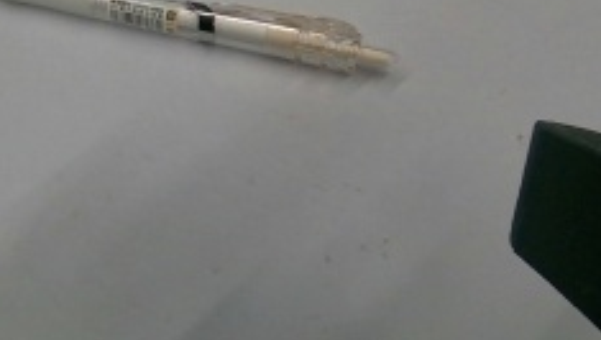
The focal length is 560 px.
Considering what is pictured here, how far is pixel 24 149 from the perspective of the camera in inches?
6.17

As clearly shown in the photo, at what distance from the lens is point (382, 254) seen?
14.9 centimetres

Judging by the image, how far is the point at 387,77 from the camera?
6.74 inches

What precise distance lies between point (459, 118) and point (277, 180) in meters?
0.06

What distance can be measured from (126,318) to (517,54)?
13.5cm

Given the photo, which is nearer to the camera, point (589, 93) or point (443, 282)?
point (443, 282)

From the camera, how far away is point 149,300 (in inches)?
5.55

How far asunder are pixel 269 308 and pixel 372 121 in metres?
0.06

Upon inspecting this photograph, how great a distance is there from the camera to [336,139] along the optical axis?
16.2 centimetres

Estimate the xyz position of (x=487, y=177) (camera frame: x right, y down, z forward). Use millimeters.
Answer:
(49, 2, 159)

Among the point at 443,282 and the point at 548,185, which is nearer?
the point at 548,185

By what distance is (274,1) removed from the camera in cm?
18.2

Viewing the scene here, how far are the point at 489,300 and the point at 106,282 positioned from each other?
0.315ft

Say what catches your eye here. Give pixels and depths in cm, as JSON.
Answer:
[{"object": "pen", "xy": [177, 21], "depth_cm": 16.9}]

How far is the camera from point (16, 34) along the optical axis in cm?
17.4

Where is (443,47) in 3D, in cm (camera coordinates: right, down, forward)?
(4.3, -3.8, 17.6)

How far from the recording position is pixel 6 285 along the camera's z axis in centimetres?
14.0

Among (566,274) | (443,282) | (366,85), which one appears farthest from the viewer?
(366,85)
